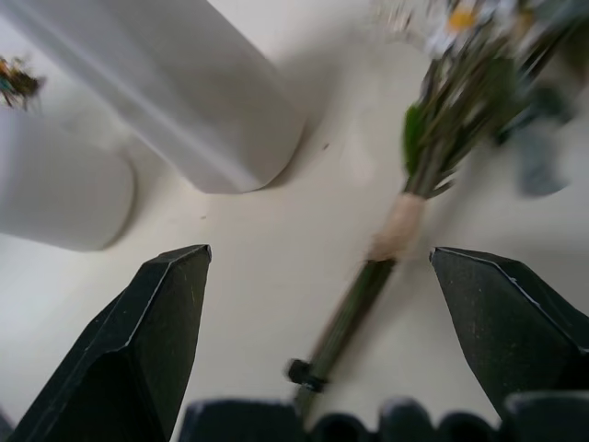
Depth to point (542, 168), please. No need to be exact. Tell me briefly.
The z-distance from the camera to point (542, 168) is 15 cm.
What's the distance to point (166, 105) from the camera position? No need to be exact. Tell me briefly.
Point (166, 105) lies at roughly 15 cm from the camera.
Let me know the depth of point (276, 219). No need to be exact. Tell me briefly.
The camera sees point (276, 219) at a depth of 20 cm.
Is the separation between point (509, 138) and the camera under 6.8 cm?
No
From the camera, how far is point (444, 96)? No need to be exact. Tell me briefly.
Measured from the camera, point (444, 96) is 14 cm away.
Camera-to-point (436, 130) range? No need to be exact. Answer in a sentence.
As far as I can tell, point (436, 130) is 14 cm from the camera.
What's the distance to point (328, 170) from the camera position? No need to be exact. Answer in a sentence.
Seen from the camera, point (328, 170) lies at a depth of 19 cm.
